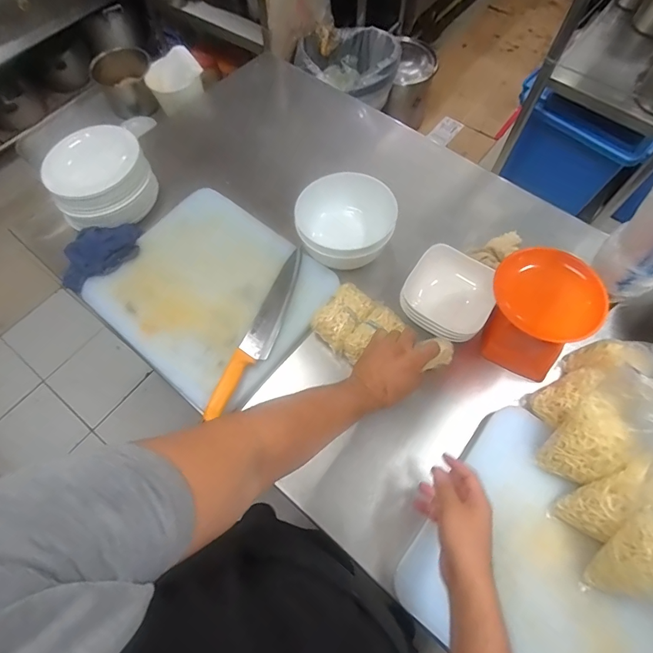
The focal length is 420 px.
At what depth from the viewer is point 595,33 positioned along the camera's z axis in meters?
1.338

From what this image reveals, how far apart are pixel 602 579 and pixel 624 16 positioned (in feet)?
5.692

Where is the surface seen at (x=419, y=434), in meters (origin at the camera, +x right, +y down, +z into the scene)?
(0.154, 0.178, 0.704)

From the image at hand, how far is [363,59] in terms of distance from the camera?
171.4cm

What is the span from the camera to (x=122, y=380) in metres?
1.702

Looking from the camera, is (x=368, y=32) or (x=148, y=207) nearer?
(x=148, y=207)

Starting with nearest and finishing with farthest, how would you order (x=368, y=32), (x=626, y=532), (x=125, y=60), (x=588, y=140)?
(x=626, y=532) → (x=125, y=60) → (x=588, y=140) → (x=368, y=32)

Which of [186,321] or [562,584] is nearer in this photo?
[562,584]

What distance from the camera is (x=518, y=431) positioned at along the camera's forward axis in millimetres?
669

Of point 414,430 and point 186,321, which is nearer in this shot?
point 414,430

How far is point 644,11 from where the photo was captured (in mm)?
1337

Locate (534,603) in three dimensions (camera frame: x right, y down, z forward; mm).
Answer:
(280, 374, 581)

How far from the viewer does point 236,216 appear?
863 mm

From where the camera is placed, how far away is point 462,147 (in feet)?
7.435

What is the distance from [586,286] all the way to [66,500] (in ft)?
2.121

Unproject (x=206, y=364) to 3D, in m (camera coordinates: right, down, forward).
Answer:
(-0.210, 0.065, 0.735)

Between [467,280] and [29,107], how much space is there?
221.2cm

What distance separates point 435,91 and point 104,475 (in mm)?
2559

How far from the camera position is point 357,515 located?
2.092 feet

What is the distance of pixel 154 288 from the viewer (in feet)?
2.705

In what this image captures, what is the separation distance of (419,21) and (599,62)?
45.96 inches

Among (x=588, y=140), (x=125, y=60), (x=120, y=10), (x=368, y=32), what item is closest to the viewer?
(x=125, y=60)

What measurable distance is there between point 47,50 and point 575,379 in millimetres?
2437
